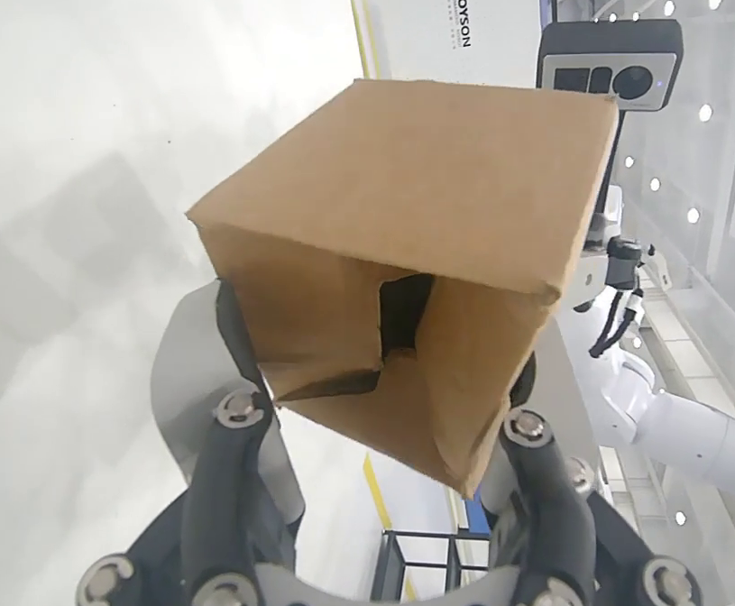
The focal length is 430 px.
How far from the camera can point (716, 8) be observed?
4.628 metres

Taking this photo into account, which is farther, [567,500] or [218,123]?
[218,123]

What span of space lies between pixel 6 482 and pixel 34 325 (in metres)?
0.050

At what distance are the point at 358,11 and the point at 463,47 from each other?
0.664m

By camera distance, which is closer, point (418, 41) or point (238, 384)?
point (238, 384)

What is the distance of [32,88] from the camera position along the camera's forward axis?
0.492 feet

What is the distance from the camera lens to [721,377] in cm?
507.9

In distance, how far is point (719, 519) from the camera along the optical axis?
440.2 centimetres

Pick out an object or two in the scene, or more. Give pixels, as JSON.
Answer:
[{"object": "carton", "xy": [418, 199]}]

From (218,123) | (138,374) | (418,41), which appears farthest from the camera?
(418,41)

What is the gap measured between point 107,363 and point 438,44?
2886 mm

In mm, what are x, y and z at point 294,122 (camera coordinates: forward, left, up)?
(352, 58, 144)

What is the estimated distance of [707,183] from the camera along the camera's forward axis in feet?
16.979

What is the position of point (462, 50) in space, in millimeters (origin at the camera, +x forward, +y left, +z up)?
(2532, -556, 1488)

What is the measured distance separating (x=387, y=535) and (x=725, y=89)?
6036 mm

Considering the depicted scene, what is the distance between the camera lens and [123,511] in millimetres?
173

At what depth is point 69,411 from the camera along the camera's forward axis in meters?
0.155

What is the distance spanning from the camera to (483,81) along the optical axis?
2.585 meters
